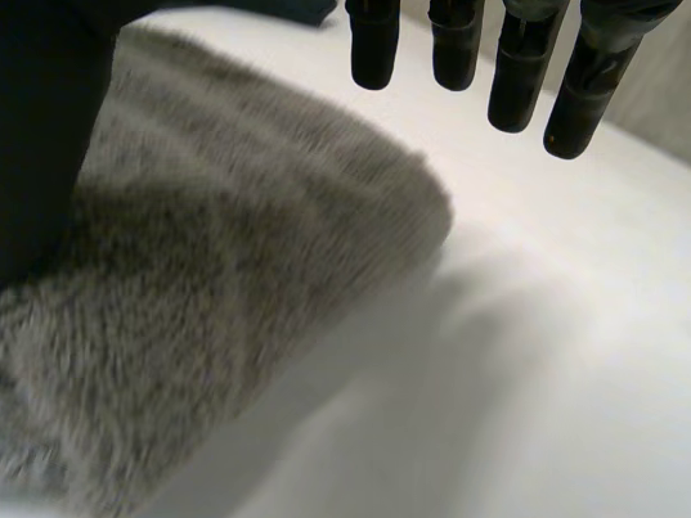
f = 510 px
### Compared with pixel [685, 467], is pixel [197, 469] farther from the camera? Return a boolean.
False

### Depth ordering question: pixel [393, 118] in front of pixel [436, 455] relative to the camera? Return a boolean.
False

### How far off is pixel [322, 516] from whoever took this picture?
~5.1 inches.

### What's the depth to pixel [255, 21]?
~18.8 inches.

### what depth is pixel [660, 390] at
~8.1 inches.

